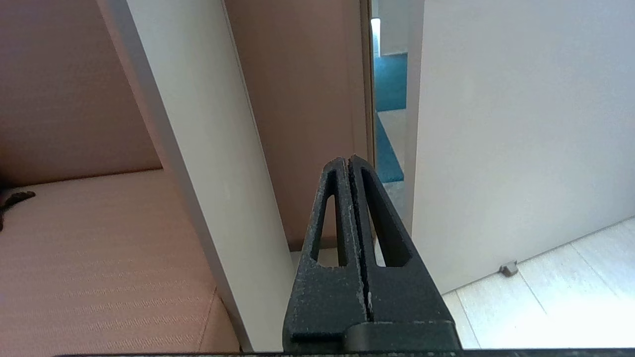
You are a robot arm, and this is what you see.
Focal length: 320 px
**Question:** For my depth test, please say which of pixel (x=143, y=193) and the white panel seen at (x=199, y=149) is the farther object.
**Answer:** pixel (x=143, y=193)

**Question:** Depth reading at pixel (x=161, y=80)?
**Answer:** 0.367 m

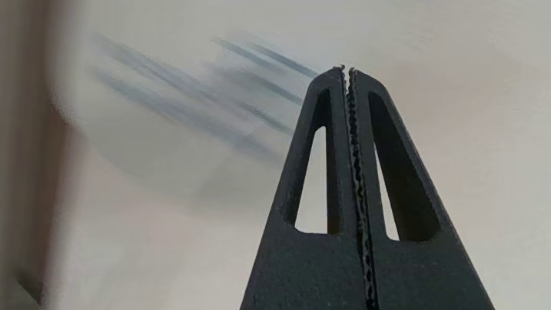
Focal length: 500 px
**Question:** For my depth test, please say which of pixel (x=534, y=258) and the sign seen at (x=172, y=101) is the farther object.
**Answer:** the sign seen at (x=172, y=101)

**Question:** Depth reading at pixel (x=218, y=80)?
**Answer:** 0.234 m

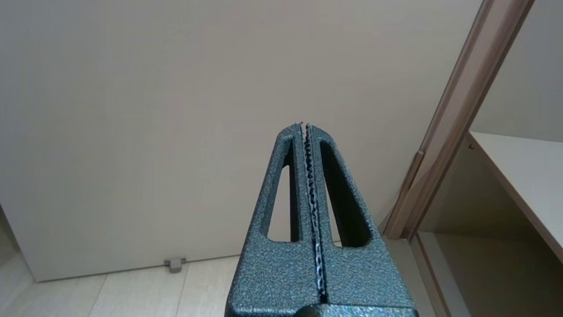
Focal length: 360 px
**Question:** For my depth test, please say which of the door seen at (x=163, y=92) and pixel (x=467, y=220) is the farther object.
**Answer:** pixel (x=467, y=220)

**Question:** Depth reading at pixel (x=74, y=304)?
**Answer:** 0.785 m

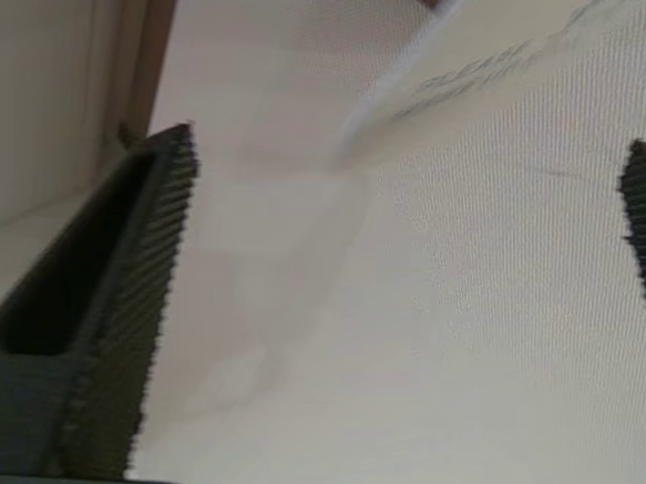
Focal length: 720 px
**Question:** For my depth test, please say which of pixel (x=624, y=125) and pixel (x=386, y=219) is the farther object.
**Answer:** pixel (x=386, y=219)

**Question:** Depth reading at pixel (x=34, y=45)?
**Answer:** 0.751 m

